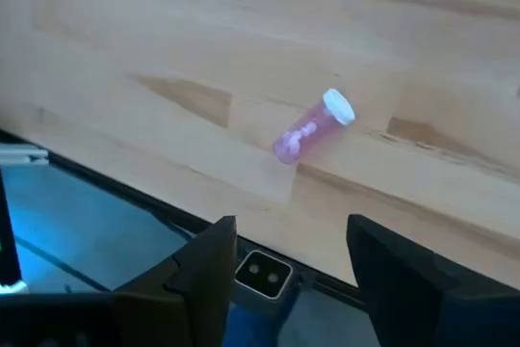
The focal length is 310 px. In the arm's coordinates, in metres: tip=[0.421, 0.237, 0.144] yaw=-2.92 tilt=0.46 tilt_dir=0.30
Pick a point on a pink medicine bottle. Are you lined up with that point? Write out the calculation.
Pink medicine bottle: pixel (311, 125)
Going straight down, the gripper lands at: (369, 132)
Gap right in the picture ≈ -0.043 m
Gap up in the picture ≈ 0.000 m
Picture right, in the arm's axes = (cos(yaw), sin(yaw)) = (cos(-2.92), sin(-2.92)) = (-0.976, -0.220)
Picture up, in the arm's axes = (-sin(yaw), cos(yaw)) = (0.220, -0.976)
Move = gap right × picture right + gap up × picture up = -0.043 × (-0.976, -0.220) + 0.000 × (0.220, -0.976) = (0.042, 0.009) m
New position = tip + move = (0.421, 0.237) + (0.042, 0.009) = (0.463, 0.246) m
Distance to move = √(0.042² + 0.009²) = 0.043 m
Lined up (within 0.02 m)? 0.043 ≥ 0.02, so no
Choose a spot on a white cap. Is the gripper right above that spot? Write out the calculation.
White cap: pixel (339, 106)
Going straight down, the gripper lands at: (369, 132)
Gap right in the picture ≈ -0.019 m
Gap up in the picture ≈ 0.021 m
Picture right, in the arm's axes = (cos(yaw), sin(yaw)) = (cos(-2.92), sin(-2.92)) = (-0.976, -0.220)
Picture up, in the arm's axes = (-sin(yaw), cos(yaw)) = (0.220, -0.976)
Move = gap right × picture right + gap up × picture up = -0.019 × (-0.976, -0.220) + 0.021 × (0.220, -0.976) = (0.023, -0.016) m
New position = tip + move = (0.421, 0.237) + (0.023, -0.016) = (0.444, 0.221) m
Distance to move = √(0.023² + (-0.016)²) = 0.028 m
Lined up (within 0.02 m)? 0.028 ≥ 0.02, so no
